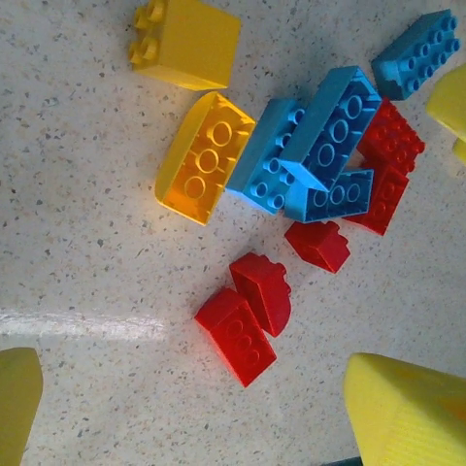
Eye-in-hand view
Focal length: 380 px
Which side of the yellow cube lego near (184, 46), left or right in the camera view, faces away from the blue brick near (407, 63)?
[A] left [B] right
[A]

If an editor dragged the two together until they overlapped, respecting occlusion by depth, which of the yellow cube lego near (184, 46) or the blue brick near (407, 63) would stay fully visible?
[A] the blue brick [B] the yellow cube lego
[B]

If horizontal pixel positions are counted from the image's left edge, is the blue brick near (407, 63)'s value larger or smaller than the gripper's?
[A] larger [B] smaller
[A]

